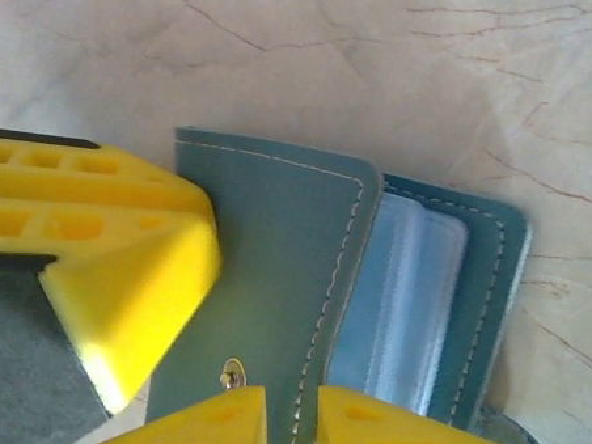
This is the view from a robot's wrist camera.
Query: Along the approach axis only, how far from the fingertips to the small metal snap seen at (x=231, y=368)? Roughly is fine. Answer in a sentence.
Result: To be level with the small metal snap seen at (x=231, y=368), the gripper must still advance 2 centimeters.
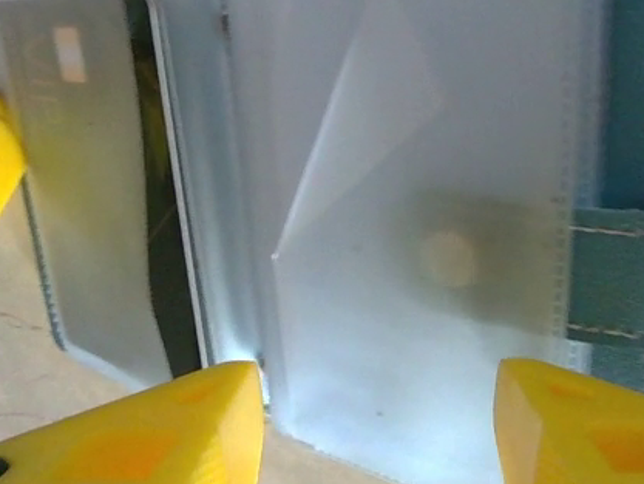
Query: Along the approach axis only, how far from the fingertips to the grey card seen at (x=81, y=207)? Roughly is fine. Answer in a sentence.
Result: To be level with the grey card seen at (x=81, y=207), the gripper must still advance 5 centimeters.
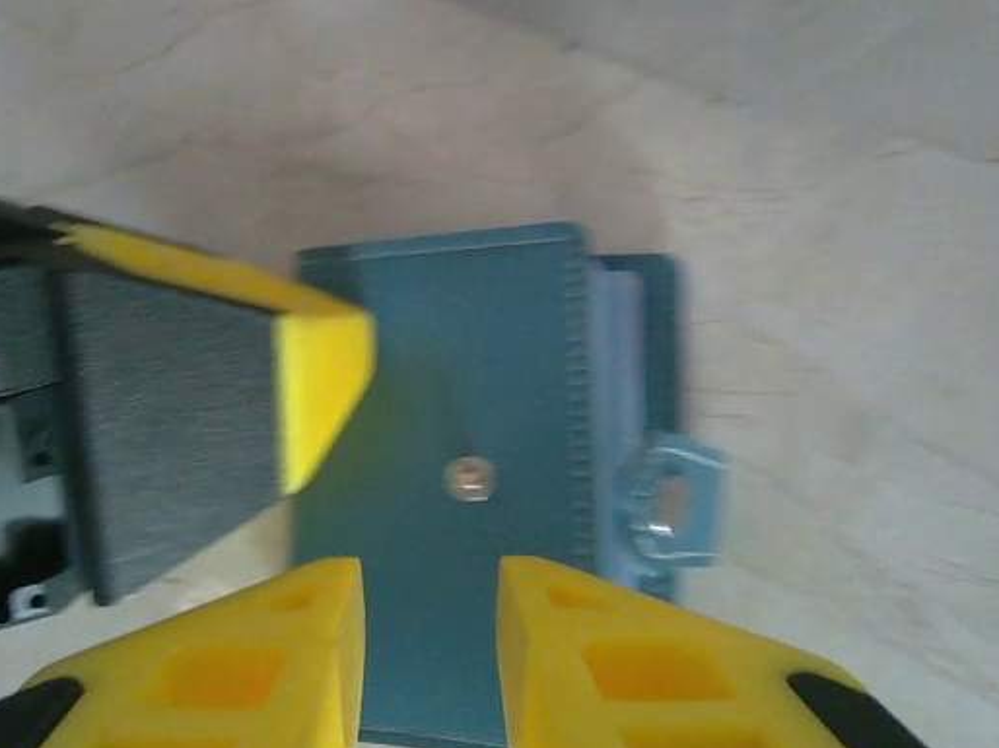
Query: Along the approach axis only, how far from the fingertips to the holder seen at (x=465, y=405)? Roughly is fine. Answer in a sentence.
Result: To be level with the holder seen at (x=465, y=405), the gripper must still advance 6 centimeters.
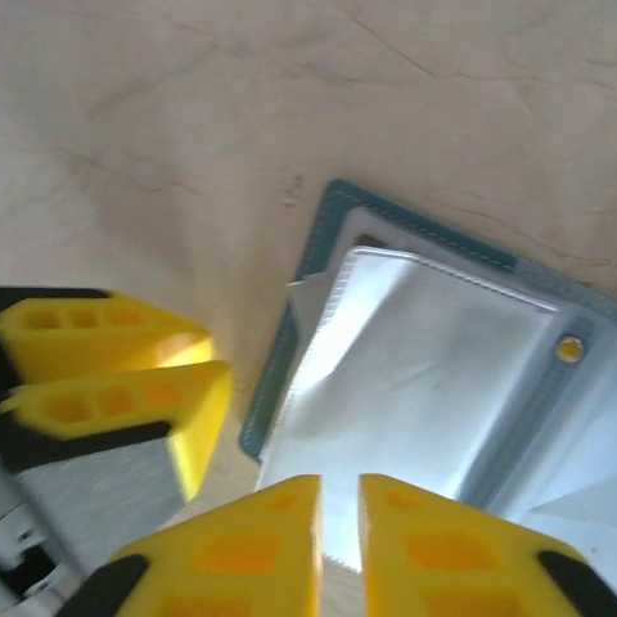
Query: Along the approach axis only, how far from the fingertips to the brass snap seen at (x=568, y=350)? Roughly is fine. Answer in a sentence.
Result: To be level with the brass snap seen at (x=568, y=350), the gripper must still advance 4 centimeters.
